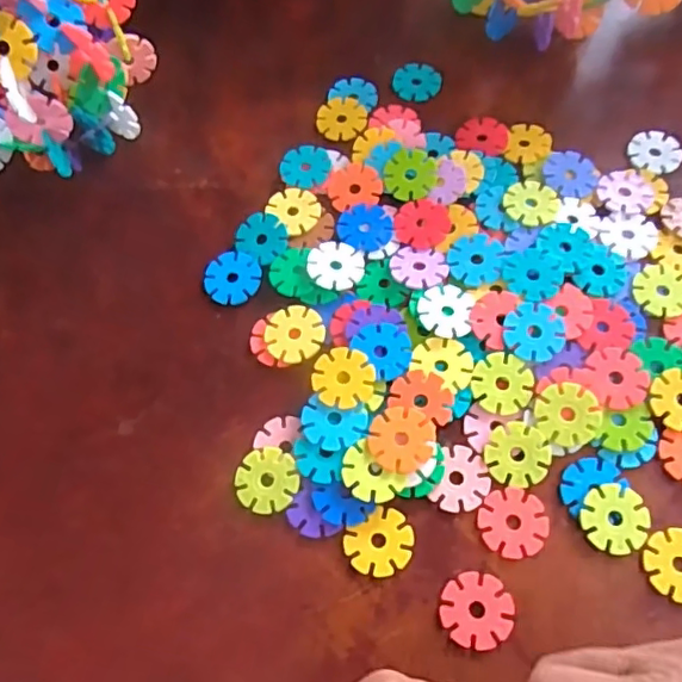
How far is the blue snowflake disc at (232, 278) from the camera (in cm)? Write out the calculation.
Edge pixels: (202, 279), (261, 278)
Real span ≈ 3.3 cm
Span in the image = sqrt((261 - 202)^2 + (279 - 278)^2) = 59 px
Focal length ≈ 660 px
Depth = focal length * real span / span in the image = 660 * 3.3 / 59 = 36.9 cm
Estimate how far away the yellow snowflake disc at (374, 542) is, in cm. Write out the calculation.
Edge pixels: (352, 567), (408, 523)
Real span ≈ 3.4 cm
Span in the image = sqrt((408 - 352)^2 + (567 - 523)^2) = 71 px
Depth = focal length * real span / span in the image = 660 * 3.4 / 71 = 31.6 cm
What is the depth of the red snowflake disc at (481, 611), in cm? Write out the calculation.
Edge pixels: (476, 571), (476, 651)
Real span ≈ 3.6 cm
Span in the image = 651 - 571 = 80 px
Depth = focal length * real span / span in the image = 660 * 3.6 / 80 = 29.7 cm
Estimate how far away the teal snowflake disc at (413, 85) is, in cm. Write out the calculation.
Edge pixels: (390, 82), (442, 82)
Real span ≈ 3.4 cm
Span in the image = 442 - 390 = 52 px
Depth = focal length * real span / span in the image = 660 * 3.4 / 52 = 43.2 cm
